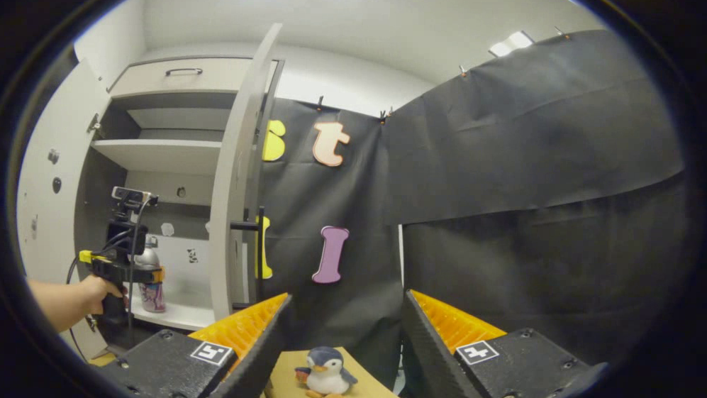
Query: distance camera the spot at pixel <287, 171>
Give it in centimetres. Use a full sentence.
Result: Looking through the camera, the spot at pixel <287, 171> is about 106.0 cm away.
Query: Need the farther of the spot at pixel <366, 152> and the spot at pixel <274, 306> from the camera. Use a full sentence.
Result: Given the spot at pixel <366, 152> and the spot at pixel <274, 306>, the farther one from the lens is the spot at pixel <366, 152>.
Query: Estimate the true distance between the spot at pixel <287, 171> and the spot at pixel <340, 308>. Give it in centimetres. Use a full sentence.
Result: The spot at pixel <287, 171> and the spot at pixel <340, 308> are 82.0 cm apart.
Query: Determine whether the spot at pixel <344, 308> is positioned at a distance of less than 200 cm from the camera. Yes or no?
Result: yes
